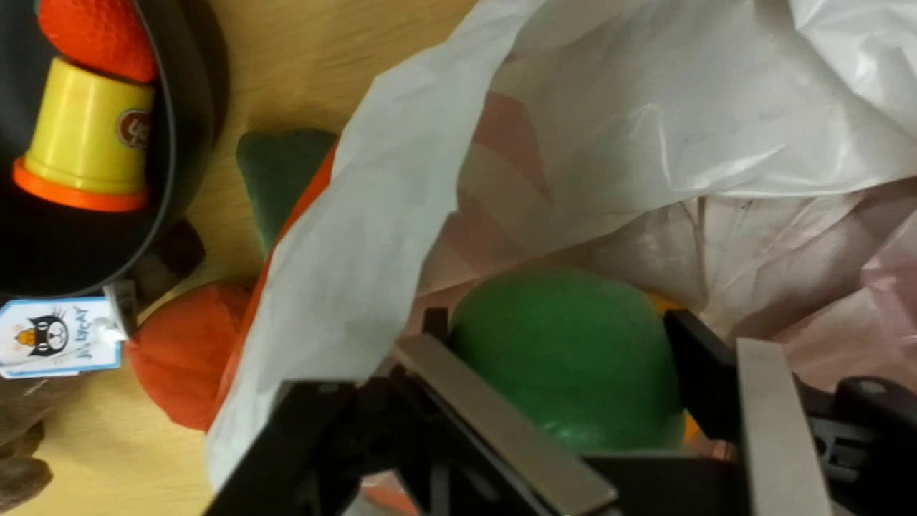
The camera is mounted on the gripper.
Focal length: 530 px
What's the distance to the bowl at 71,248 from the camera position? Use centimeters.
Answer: 24.7 cm.
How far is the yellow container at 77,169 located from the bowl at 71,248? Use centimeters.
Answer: 4.7 cm
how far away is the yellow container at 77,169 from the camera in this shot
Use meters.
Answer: Its depth is about 0.221 m.
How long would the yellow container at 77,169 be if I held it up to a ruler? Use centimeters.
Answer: Approximately 5.6 cm.
